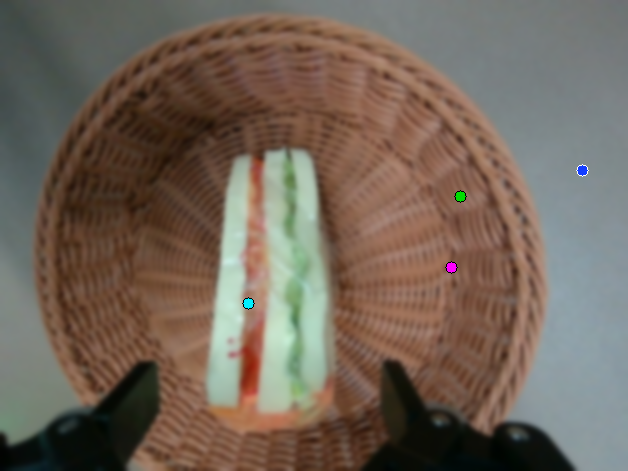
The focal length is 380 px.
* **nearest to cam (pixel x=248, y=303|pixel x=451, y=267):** pixel x=248, y=303
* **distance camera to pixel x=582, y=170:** 8.8 inches
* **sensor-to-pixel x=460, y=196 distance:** 8.1 inches
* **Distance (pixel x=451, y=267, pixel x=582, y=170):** 3.7 inches
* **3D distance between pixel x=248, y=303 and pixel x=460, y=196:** 5.0 inches
